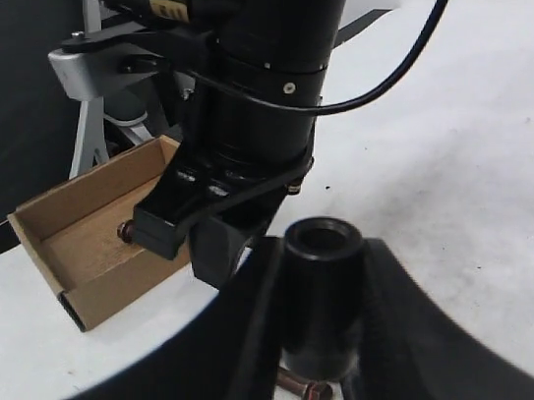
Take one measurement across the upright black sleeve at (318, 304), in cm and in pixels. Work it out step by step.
Physical size ≈ 3.6 cm
Opposite edges: (312, 379), (327, 217)
Size in pixels = √((327 − 312)² + (379 − 217)²) = 163 px
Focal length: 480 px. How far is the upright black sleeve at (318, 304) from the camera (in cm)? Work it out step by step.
Distance from the camera = focal length × physical size ÷ size in pixels = 480 × 3.6 ÷ 163 = 10.6 cm
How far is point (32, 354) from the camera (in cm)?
34.5
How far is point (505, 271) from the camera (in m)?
0.322
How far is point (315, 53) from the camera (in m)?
0.222
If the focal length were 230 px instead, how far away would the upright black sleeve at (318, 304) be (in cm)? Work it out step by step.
Distance from the camera = focal length × physical size ÷ size in pixels = 230 × 3.6 ÷ 163 = 5.1 cm
